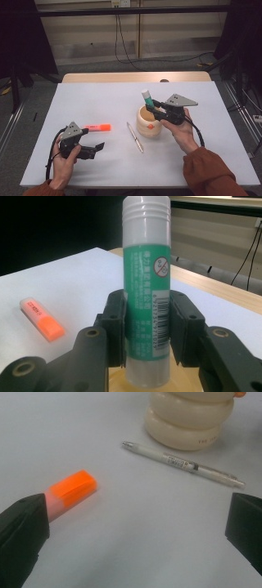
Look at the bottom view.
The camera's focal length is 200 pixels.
In this image, the depth of point (90, 445) is roughly ten inches.
Of the slim white pen at (182, 464) and the highlighter at (72, 489), the camera is farther from the slim white pen.
The z-distance from the camera to point (210, 488) is nine inches.
In this image, the depth of point (131, 488) is roughly eight inches.
Looking through the camera, point (106, 505) is about eight inches away.
